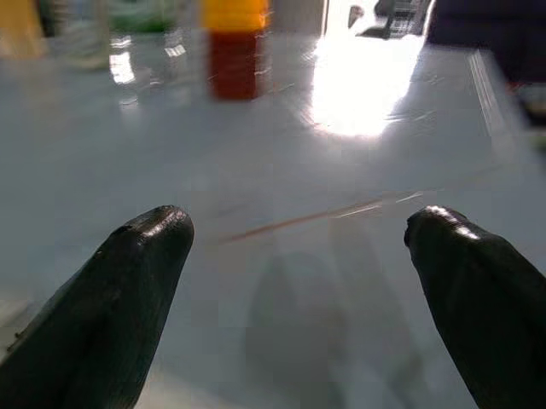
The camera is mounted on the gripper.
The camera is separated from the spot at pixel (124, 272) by 3 in.
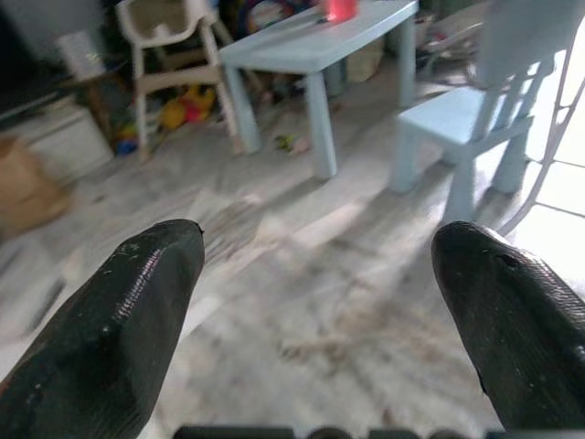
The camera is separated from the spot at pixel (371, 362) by 35 in.
